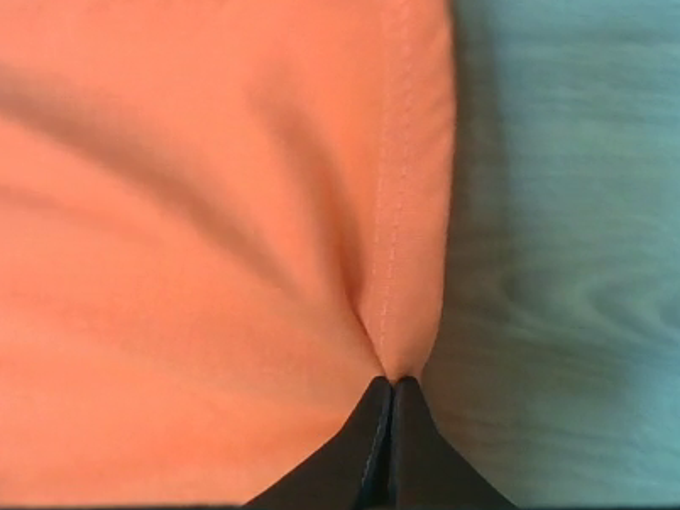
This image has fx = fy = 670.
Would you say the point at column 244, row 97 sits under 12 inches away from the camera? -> yes
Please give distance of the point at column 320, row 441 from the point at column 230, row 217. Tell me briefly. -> About 3 inches, straight-line.
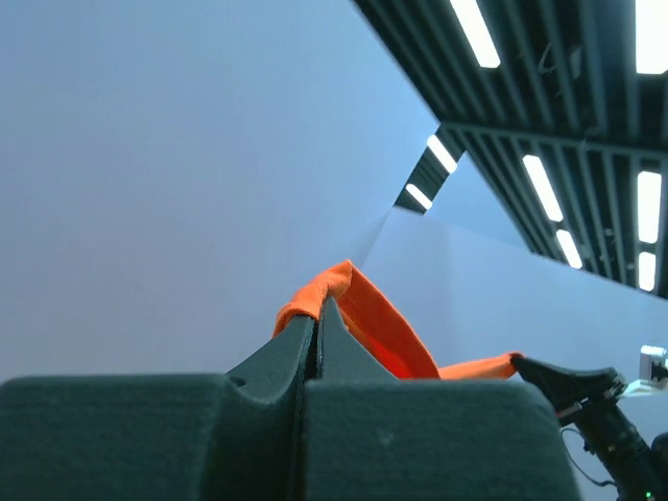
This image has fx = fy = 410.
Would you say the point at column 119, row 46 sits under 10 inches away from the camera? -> no
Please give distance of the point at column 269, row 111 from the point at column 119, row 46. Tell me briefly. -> About 11 inches, straight-line.
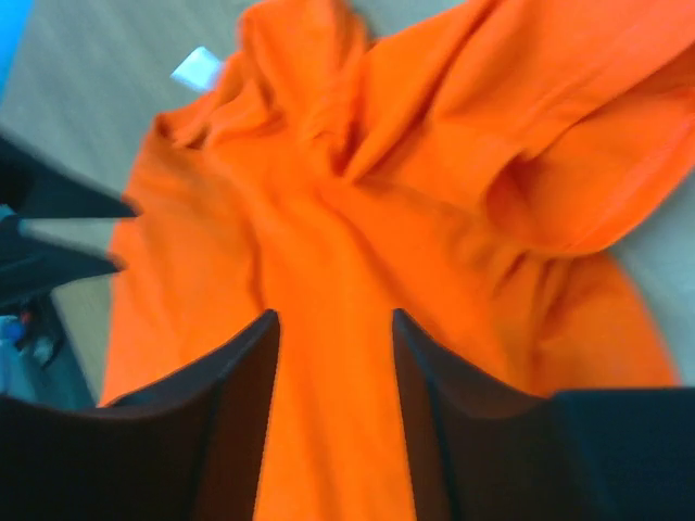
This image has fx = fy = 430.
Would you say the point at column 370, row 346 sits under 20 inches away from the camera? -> yes
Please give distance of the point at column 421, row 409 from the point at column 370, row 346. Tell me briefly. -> About 6 inches, straight-line.
